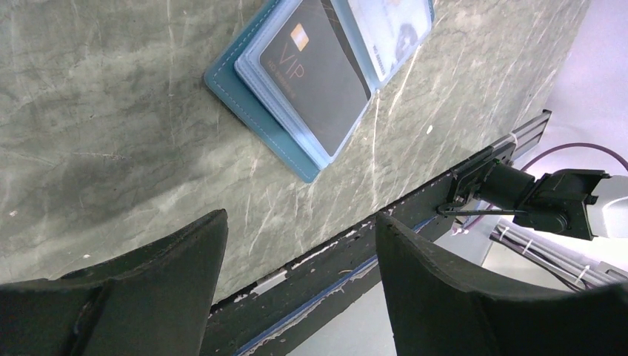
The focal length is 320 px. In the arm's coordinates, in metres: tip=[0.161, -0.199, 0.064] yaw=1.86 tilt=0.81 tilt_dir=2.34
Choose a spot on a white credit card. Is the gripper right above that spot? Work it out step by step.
White credit card: pixel (393, 20)
Going straight down, the gripper lands at: (236, 172)
Gap right in the image ≈ 0.109 m
Gap up in the image ≈ 0.075 m
Image right, in the arm's axes = (cos(yaw), sin(yaw)) = (cos(1.86), sin(1.86)) = (-0.285, 0.958)
Image up, in the arm's axes = (-sin(yaw), cos(yaw)) = (-0.958, -0.285)
Move = gap right · image right + gap up · image up = 0.109 · (-0.285, 0.958) + 0.075 · (-0.958, -0.285) = (-0.103, 0.083) m
New position = tip + move = (0.161, -0.199) + (-0.103, 0.083) = (0.058, -0.116) m
Length of the move = √((-0.103)² + 0.083²) = 0.132 m
Lined up (within 0.02 m)? 0.132 ≥ 0.02, so no
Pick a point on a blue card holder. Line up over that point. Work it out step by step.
Blue card holder: pixel (223, 81)
Going straight down, the gripper lands at: (236, 172)
Gap right in the image ≈ -0.008 m
Gap up in the image ≈ 0.055 m
Image right, in the arm's axes = (cos(yaw), sin(yaw)) = (cos(1.86), sin(1.86)) = (-0.285, 0.958)
Image up, in the arm's axes = (-sin(yaw), cos(yaw)) = (-0.958, -0.285)
Move = gap right · image right + gap up · image up = -0.008 · (-0.285, 0.958) + 0.055 · (-0.958, -0.285) = (-0.050, -0.023) m
New position = tip + move = (0.161, -0.199) + (-0.050, -0.023) = (0.111, -0.222) m
Length of the move = √((-0.050)² + (-0.023)²) = 0.055 m
Already lined up (within 0.02 m)? 0.055 ≥ 0.02, so no
